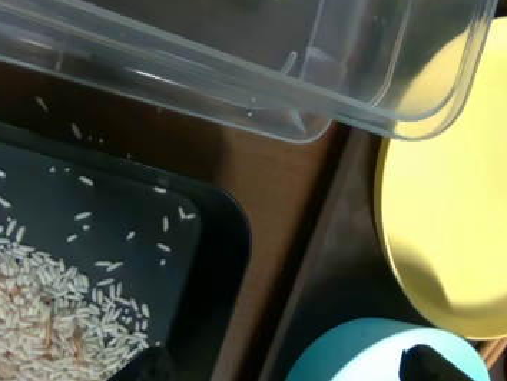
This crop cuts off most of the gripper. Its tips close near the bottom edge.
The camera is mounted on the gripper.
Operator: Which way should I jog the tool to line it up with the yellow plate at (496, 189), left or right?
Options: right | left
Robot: right
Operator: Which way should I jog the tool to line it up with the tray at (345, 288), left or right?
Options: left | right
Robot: right
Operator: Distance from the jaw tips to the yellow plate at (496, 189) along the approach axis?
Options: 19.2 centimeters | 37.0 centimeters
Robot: 19.2 centimeters
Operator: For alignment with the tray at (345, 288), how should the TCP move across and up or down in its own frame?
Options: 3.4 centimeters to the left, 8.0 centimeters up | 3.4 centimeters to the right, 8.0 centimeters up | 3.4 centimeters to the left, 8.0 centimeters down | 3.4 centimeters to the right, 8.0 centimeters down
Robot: 3.4 centimeters to the right, 8.0 centimeters down
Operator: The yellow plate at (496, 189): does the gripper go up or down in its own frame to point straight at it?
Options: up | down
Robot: down
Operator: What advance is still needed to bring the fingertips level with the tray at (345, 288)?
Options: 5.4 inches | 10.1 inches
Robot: 5.4 inches
